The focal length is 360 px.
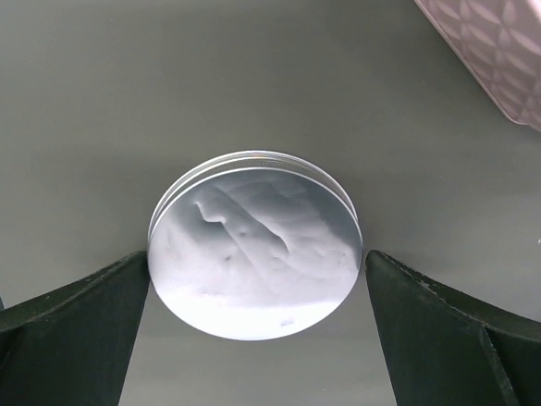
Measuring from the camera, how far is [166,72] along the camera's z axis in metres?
0.117

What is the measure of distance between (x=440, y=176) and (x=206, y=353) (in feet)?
0.449

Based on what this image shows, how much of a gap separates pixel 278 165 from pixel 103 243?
79mm

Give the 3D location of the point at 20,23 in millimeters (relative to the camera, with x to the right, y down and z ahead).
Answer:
(-74, -53, 107)

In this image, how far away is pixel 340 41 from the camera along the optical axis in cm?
11.6

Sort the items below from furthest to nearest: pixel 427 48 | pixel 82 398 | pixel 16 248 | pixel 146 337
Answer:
pixel 146 337 > pixel 16 248 > pixel 427 48 > pixel 82 398

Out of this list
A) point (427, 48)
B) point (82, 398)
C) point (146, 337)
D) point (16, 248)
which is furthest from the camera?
point (146, 337)

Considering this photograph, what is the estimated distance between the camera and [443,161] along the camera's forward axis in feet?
0.457

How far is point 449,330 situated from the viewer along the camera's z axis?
84mm

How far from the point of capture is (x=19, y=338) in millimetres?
69

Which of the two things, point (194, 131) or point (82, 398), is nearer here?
point (82, 398)

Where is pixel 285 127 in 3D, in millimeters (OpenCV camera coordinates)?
(5, -27, 128)

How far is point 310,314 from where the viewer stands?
158 mm

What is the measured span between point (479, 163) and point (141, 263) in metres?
0.137

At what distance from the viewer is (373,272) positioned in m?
0.143

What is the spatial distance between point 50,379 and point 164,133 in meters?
0.080

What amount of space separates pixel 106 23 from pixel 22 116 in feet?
0.141

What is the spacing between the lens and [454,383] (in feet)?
0.269

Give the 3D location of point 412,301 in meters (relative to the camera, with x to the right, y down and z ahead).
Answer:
(0.042, 0.029, 0.106)

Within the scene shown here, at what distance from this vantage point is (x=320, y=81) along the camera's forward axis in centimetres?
12.2

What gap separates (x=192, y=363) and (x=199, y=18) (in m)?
0.158

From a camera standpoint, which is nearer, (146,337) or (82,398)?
(82,398)
